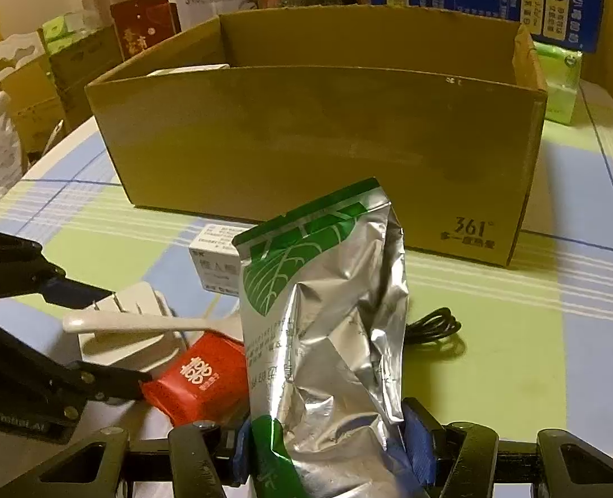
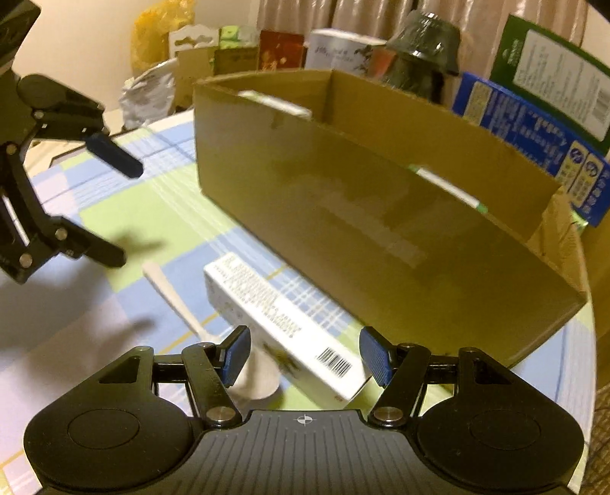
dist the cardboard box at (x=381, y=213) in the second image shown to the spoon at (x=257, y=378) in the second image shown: 0.11 metres.
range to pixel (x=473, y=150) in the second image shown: 0.26 metres.
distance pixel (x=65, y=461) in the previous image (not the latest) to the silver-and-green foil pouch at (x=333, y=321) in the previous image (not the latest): 0.08 metres.
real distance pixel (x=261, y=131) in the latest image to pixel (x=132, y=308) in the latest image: 0.16 metres.
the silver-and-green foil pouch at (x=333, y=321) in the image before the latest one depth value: 0.11 metres.
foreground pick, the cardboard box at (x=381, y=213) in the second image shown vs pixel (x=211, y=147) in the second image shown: The cardboard box at (x=381, y=213) in the second image shown.
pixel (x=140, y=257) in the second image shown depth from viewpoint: 0.22 metres.
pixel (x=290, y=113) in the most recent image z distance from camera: 0.16 metres.
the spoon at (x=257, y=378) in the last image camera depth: 0.14 metres.
